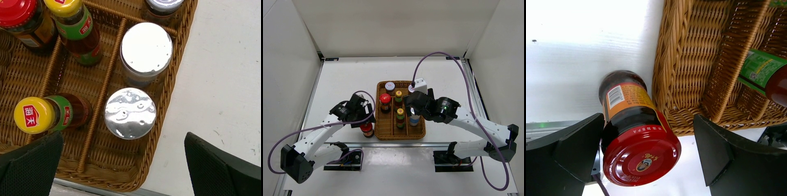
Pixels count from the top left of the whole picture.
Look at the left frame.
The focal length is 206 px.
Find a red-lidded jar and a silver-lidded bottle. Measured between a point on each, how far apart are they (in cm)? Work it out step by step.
Red-lidded jar: pixel (5, 3), depth ≈ 22.5 cm
Silver-lidded bottle: pixel (130, 113), depth ≈ 22.3 cm
Difference across the image ≈ 18.4 cm
Depth difference = 22.5 − 22.3 = 0.2 cm
Total distance = √(difference across the image² + depth difference²) = √(18.4² + 0.2²) = 18.4 cm
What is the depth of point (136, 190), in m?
0.390
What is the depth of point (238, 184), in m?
0.075
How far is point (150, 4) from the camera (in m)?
0.288
